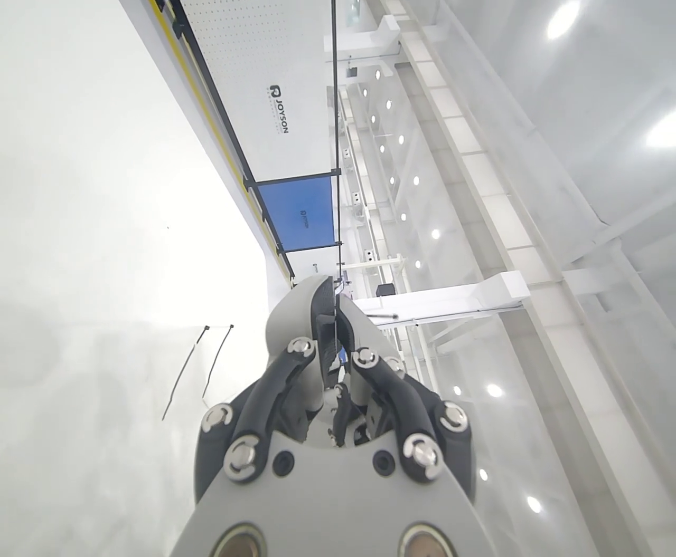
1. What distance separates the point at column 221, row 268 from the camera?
442 millimeters
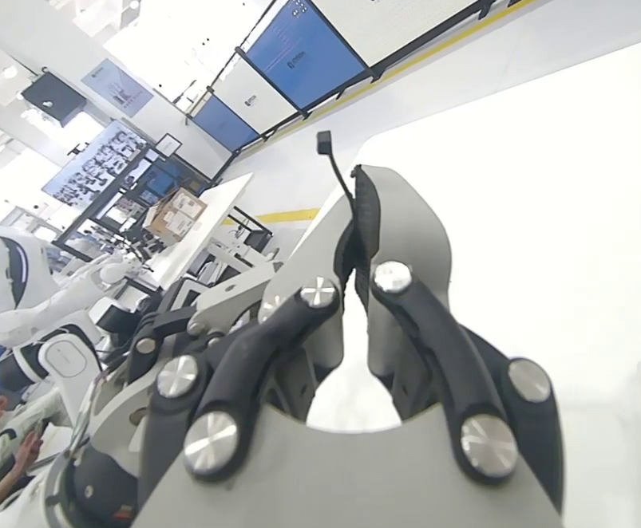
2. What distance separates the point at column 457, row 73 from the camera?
1779 millimeters
